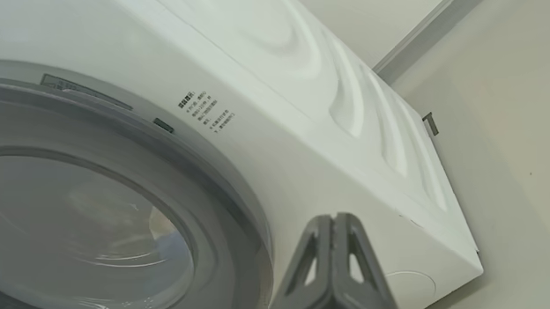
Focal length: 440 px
> Please tell me the depth of pixel (x=43, y=115) as seen from the camera.
A. 387 mm
B. 647 mm
C. 1080 mm
A.
> Please tell me the depth of pixel (x=508, y=145) as seen from the camera.
A. 961 mm
B. 673 mm
B.
> Please tell me the depth of pixel (x=454, y=202) as seen from the camera.
A. 637 mm
B. 1239 mm
A.
> Please tell me the depth of pixel (x=257, y=40) as seen from the camera.
A. 505 mm
B. 281 mm
C. 907 mm
A.
